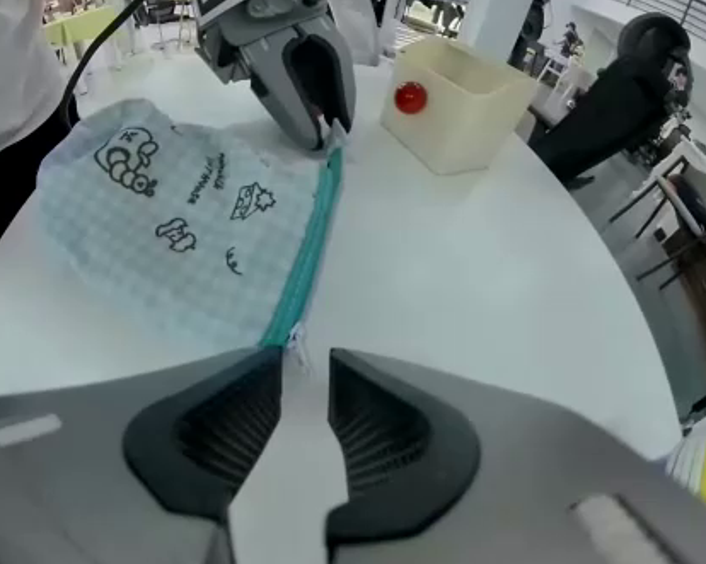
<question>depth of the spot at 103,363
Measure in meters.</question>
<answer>0.093 m</answer>
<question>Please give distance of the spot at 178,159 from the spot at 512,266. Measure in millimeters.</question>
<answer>252 mm</answer>
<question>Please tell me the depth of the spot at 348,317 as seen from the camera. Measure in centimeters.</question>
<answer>14.5 cm</answer>
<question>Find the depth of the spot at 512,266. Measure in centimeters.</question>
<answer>19.7 cm</answer>
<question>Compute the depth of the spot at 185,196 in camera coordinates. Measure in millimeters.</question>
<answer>121 mm</answer>
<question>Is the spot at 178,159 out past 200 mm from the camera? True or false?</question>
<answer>False</answer>
